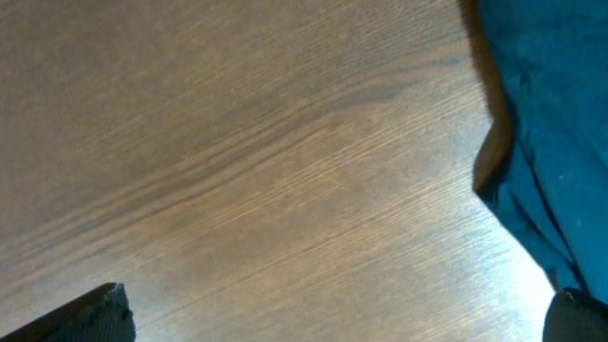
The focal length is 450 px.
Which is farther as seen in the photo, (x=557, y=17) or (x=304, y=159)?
(x=304, y=159)

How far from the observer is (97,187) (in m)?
0.342

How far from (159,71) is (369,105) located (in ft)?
0.484

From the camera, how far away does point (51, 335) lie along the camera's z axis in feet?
0.243

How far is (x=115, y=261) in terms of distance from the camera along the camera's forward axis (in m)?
0.355

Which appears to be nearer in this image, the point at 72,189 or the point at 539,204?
the point at 539,204

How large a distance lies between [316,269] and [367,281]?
0.131ft

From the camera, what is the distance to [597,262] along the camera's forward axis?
0.307m

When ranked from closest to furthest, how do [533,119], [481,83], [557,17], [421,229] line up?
[557,17] < [533,119] < [481,83] < [421,229]

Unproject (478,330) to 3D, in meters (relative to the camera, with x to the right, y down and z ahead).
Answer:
(0.136, 0.123, 0.345)

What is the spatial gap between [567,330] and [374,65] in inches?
9.48

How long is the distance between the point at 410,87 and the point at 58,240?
284 millimetres

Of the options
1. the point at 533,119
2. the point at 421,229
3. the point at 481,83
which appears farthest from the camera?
the point at 421,229

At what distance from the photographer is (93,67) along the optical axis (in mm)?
320

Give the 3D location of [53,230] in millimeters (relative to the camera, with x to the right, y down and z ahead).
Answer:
(-187, 44, 353)

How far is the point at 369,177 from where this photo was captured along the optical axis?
12.68 inches

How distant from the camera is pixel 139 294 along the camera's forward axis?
1.182ft

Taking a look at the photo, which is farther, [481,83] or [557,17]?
[481,83]

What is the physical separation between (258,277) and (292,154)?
0.326 feet

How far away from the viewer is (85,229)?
0.351m

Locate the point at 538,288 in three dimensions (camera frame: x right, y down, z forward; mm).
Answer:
(178, 89, 332)

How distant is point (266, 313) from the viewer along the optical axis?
0.355 m

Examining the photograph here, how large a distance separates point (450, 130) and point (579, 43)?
0.316 feet
